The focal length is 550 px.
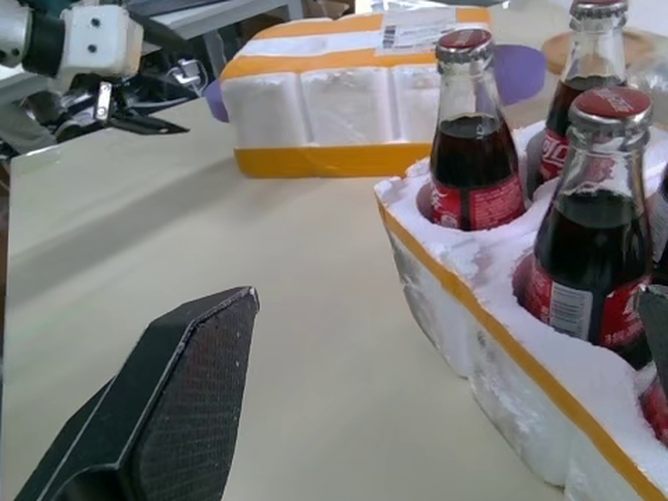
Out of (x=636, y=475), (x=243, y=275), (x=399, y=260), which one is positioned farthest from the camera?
(x=243, y=275)

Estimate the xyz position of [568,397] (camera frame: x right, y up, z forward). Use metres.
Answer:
(0.087, -0.054, 0.195)

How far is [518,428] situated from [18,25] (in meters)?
0.44

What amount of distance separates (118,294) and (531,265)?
1.070ft

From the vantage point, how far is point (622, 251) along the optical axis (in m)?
0.21

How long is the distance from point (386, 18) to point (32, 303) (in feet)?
1.37

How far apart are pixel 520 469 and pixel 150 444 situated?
0.25 metres

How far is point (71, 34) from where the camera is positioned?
438 mm

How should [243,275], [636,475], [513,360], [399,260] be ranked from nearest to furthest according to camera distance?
[636,475] → [513,360] → [399,260] → [243,275]

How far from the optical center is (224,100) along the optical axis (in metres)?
0.51

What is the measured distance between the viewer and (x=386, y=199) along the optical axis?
0.32 m

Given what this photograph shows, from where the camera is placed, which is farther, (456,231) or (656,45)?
(656,45)

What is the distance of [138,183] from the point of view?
0.59 m

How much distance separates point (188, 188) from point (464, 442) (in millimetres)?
387

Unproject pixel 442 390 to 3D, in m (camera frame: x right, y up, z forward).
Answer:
(0.063, -0.082, 0.315)

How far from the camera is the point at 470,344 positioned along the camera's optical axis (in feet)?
0.91

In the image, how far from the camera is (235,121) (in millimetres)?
513

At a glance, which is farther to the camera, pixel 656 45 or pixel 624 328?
pixel 656 45

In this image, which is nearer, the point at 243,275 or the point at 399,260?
the point at 399,260

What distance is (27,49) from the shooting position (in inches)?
16.71

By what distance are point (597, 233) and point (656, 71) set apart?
358 mm

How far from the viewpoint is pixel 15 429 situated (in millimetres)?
355

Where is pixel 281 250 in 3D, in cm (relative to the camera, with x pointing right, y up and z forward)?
(-4.2, 0.0, 45.2)
